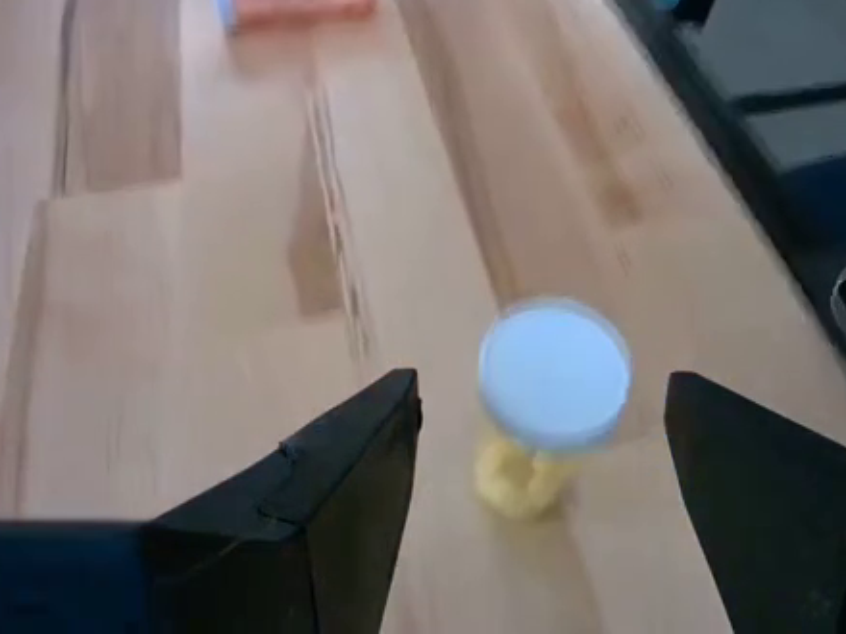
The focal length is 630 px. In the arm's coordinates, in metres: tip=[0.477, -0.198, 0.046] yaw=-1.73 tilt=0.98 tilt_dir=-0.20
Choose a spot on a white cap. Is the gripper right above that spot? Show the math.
White cap: pixel (556, 356)
Going straight down, the gripper lands at: (555, 401)
Gap right in the image: about -0.001 m
Gap up in the image: about 0.004 m
Image right, in the arm's axes = (cos(yaw), sin(yaw)) = (cos(-1.73), sin(-1.73)) = (-0.159, -0.987)
Image up, in the arm's axes = (-sin(yaw), cos(yaw)) = (0.987, -0.159)
Move = gap right * image right + gap up * image up = -0.001 * (-0.159, -0.987) + 0.004 * (0.987, -0.159) = (0.004, 0.000) m
New position = tip + move = (0.477, -0.198) + (0.004, 0.000) = (0.481, -0.198) m
Length of the move = sqrt(0.004^2 + 0.000^2) = 0.004 m
Lined up (within 0.02 m)? 0.004 < 0.02, so yes
